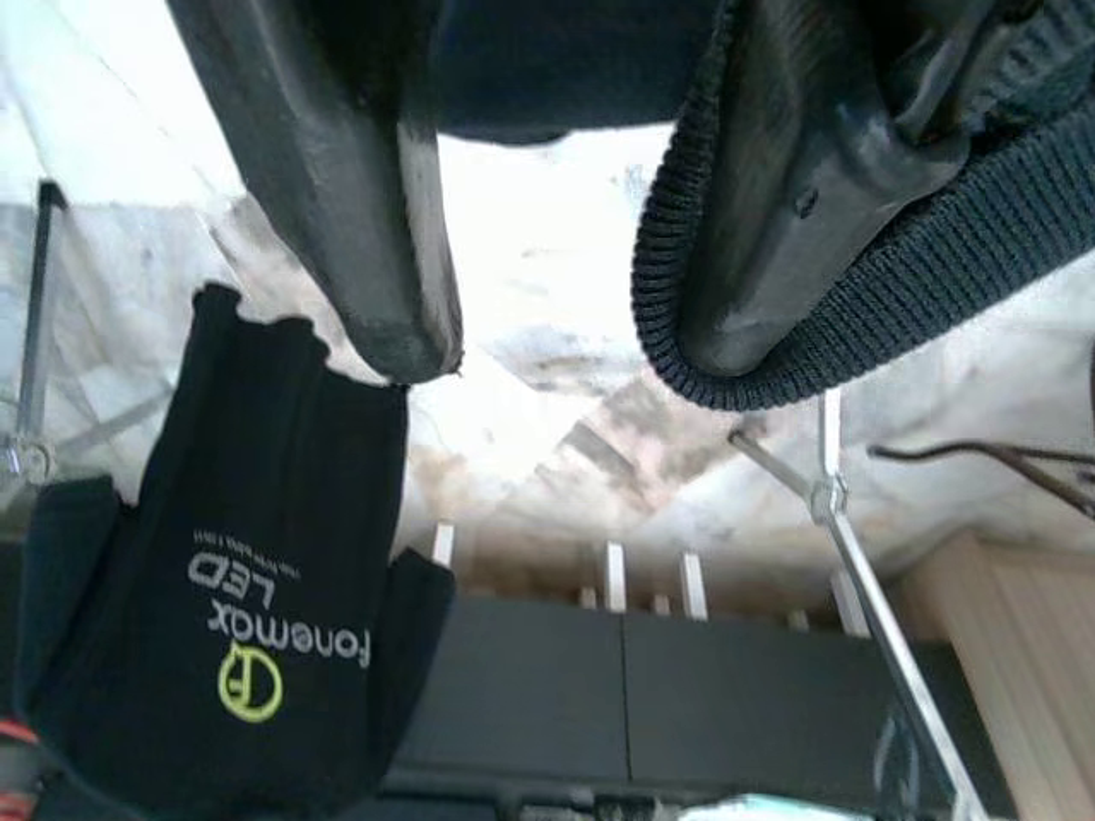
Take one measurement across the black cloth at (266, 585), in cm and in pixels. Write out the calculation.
Physical size: about 46.1 cm
Opposite edges: (41, 494), (431, 652)
Size in pixels = sqrt((431 - 41)^2 + (652 - 494)^2) = 421 px
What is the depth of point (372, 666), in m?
0.802
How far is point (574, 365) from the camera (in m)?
1.178
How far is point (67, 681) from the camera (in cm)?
54.8
